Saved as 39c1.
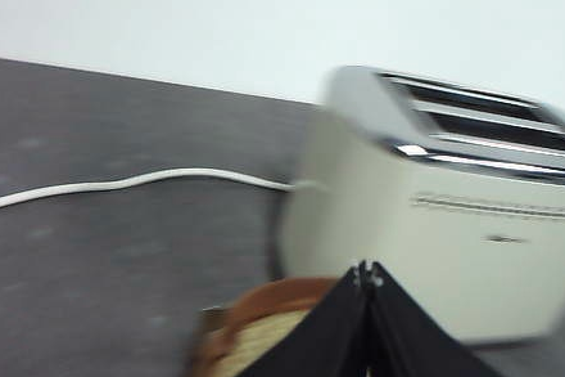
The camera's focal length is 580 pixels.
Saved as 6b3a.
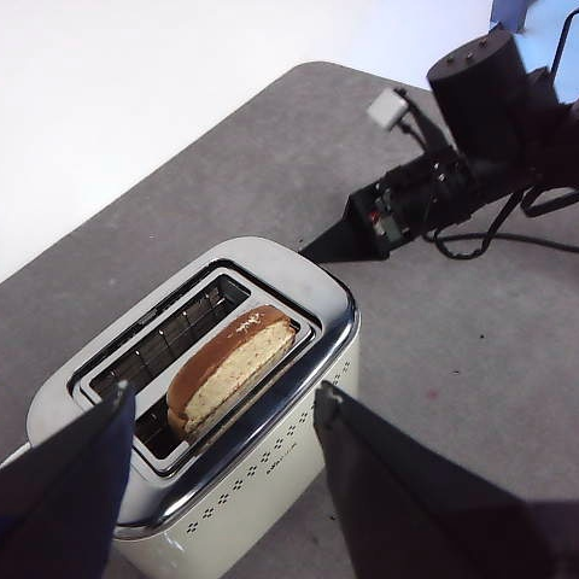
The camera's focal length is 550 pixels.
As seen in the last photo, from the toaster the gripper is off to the right.
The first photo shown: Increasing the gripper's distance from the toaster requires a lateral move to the left.
